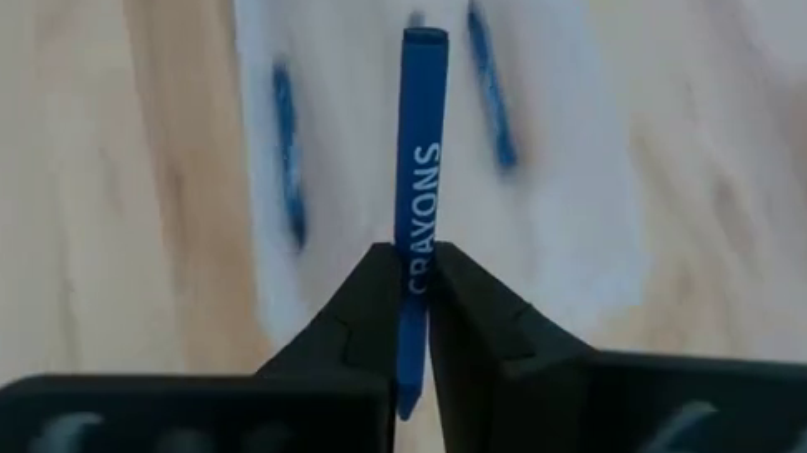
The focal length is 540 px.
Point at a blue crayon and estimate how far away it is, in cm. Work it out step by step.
Position in the image: (283, 87)
Opposite edges: (280, 60), (298, 248)
Apparent size = sqrt((298 - 280)^2 + (248 - 60)^2) = 189 px
Actual size: about 8.9 cm
Distance = focal length * actual size / apparent size = 540 * 8.9 / 189 = 25.4 cm
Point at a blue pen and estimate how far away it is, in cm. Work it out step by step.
Position in the image: (475, 20)
Opposite edges: (469, 1), (509, 169)
Apparent size = sqrt((509 - 469)^2 + (169 - 1)^2) = 173 px
Actual size: about 8.8 cm
Distance = focal length * actual size / apparent size = 540 * 8.8 / 173 = 27.5 cm
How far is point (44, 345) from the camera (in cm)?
22.4
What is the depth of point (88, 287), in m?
0.231
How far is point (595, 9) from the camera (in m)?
0.274
